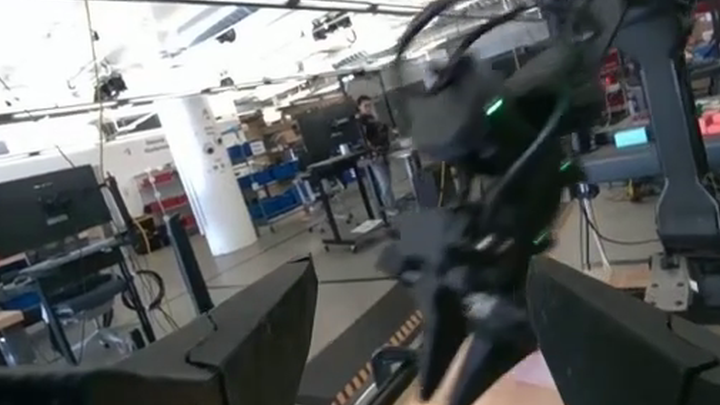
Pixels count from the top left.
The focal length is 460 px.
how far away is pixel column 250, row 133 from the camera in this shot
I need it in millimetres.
5371
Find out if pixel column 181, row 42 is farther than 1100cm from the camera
no
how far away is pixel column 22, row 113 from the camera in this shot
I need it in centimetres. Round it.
439
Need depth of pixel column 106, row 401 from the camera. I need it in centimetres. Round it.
4
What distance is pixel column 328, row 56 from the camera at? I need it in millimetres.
5202
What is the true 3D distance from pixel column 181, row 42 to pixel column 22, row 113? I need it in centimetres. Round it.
161
